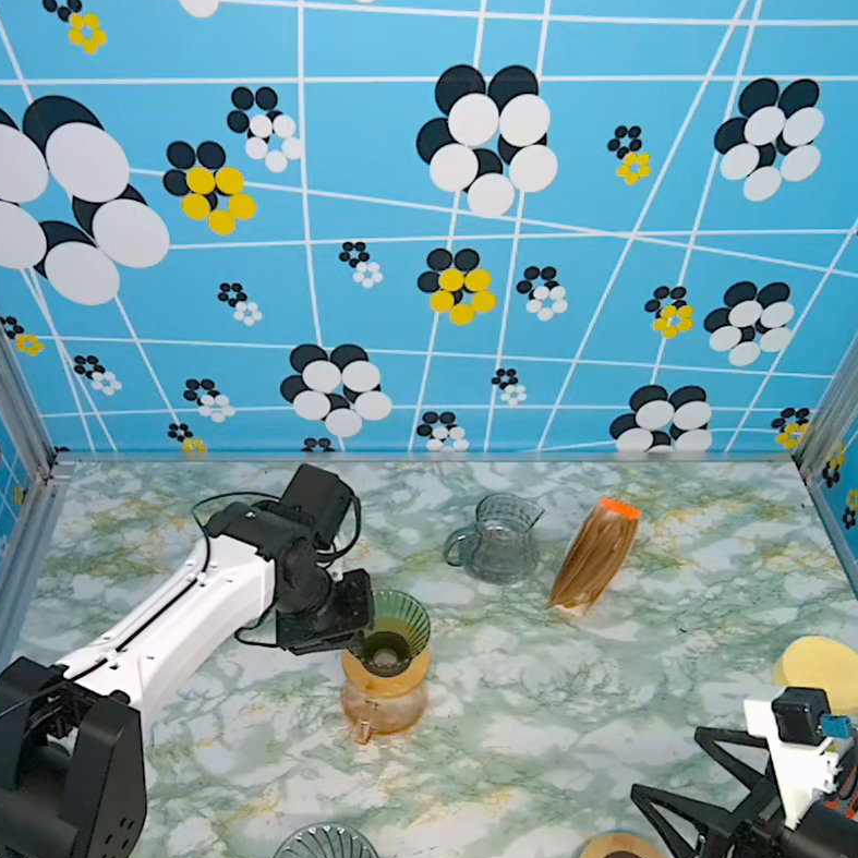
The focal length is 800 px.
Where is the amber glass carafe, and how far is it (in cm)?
(369, 715), 96.1 cm
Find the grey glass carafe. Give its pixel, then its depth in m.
(500, 545), 1.035 m
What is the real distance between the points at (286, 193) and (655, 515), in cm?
66.6
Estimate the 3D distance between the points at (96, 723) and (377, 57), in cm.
73.2
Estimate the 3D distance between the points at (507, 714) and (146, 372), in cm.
68.8
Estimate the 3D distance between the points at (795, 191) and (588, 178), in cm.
24.8
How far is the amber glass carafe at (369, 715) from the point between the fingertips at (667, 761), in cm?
39.8
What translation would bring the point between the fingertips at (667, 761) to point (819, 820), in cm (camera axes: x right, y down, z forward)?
7.1, 1.4, -9.3
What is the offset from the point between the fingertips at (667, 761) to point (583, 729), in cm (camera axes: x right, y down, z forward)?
1.0, 5.0, 30.2
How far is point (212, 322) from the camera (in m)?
1.10
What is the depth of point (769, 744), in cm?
55.2
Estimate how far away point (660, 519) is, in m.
1.15
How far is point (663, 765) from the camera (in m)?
0.92
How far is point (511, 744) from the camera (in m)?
0.94
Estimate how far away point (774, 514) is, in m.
1.16
